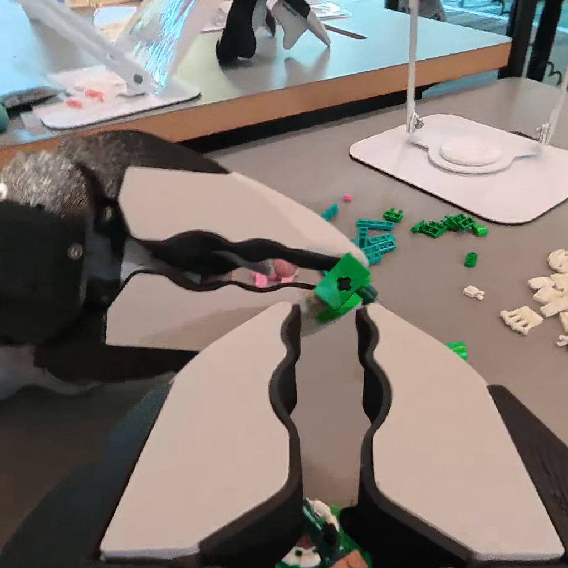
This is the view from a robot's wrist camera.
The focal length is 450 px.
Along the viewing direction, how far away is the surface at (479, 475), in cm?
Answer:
6.8 cm
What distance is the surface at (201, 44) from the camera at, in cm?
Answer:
75.5 cm
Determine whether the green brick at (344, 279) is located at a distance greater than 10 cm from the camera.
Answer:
Yes
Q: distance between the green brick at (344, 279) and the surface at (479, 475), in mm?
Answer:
77 mm
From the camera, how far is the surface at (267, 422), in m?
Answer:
0.084 m
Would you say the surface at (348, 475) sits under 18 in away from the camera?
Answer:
Yes
